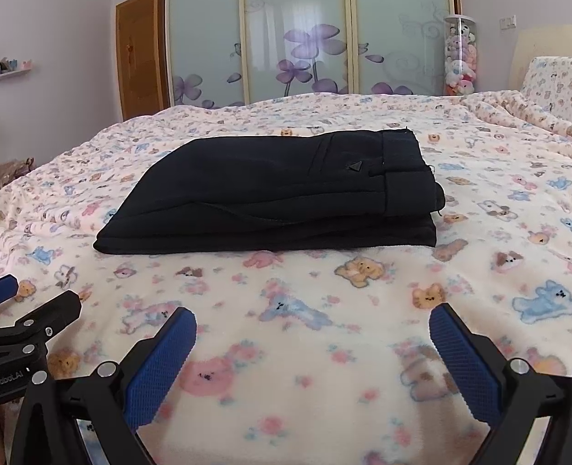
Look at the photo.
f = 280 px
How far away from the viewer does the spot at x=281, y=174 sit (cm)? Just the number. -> 26.9
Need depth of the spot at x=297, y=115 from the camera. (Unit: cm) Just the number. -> 93.0
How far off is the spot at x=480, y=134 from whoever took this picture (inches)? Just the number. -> 19.9
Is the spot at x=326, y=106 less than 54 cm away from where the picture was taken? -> No.
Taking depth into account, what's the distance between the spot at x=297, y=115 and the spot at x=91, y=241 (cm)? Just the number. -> 82.6
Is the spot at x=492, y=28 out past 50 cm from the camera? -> Yes.
